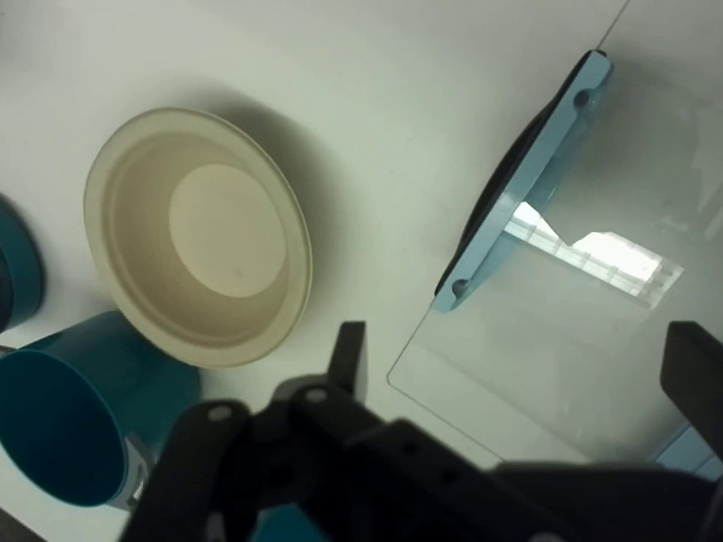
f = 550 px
What's the range from the camera to the point at (425, 512), in inches?
Answer: 3
What's the spatial distance between the point at (535, 506) and the point at (76, 400), in inches?
Answer: 17
What's the camera's distance to the point at (535, 506), in inches?
Answer: 3
For this image, is the point at (282, 351) less than 40 inches away from the camera?
Answer: Yes.
